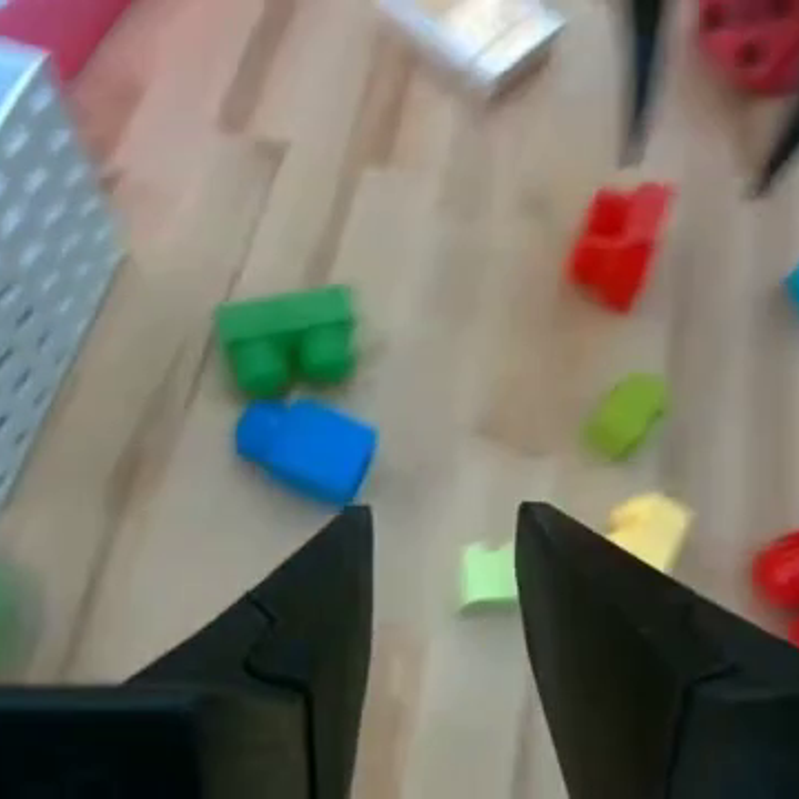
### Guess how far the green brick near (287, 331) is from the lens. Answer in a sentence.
The green brick near (287, 331) lies at roughly 32.3 centimeters from the camera.

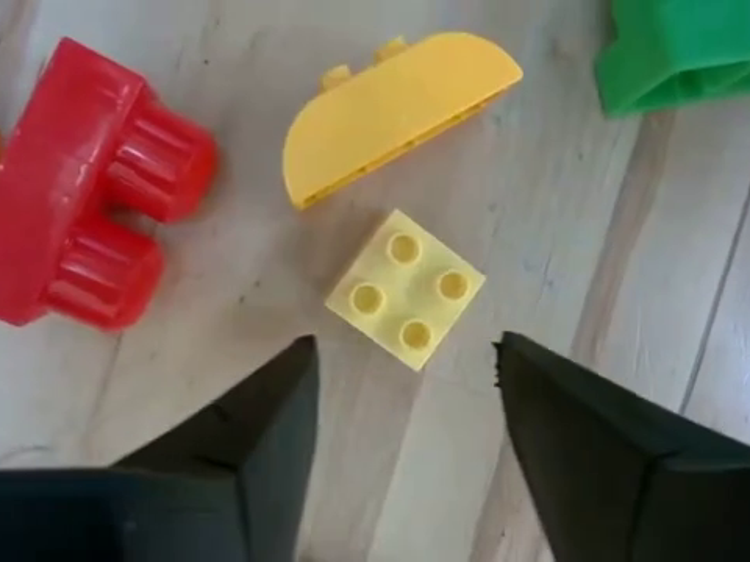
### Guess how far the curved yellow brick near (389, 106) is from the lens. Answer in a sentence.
The curved yellow brick near (389, 106) lies at roughly 11.9 centimeters from the camera.

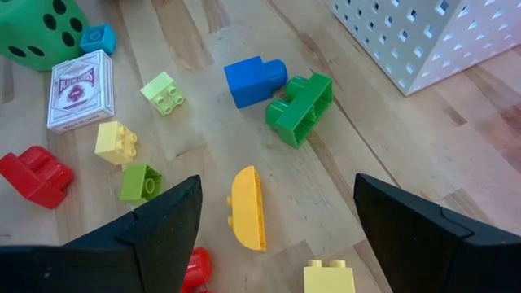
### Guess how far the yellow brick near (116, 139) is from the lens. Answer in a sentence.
The yellow brick near (116, 139) lies at roughly 24.8 centimeters from the camera.

